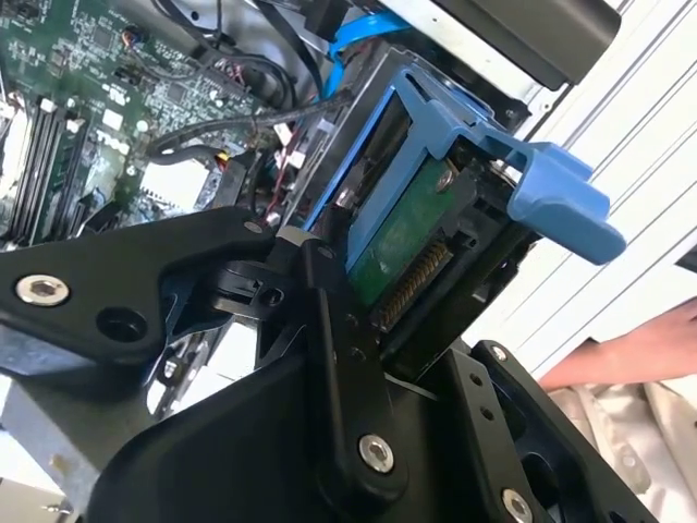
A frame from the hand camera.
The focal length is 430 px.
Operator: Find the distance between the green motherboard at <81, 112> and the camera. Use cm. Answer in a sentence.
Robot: That's 33.8 centimetres.
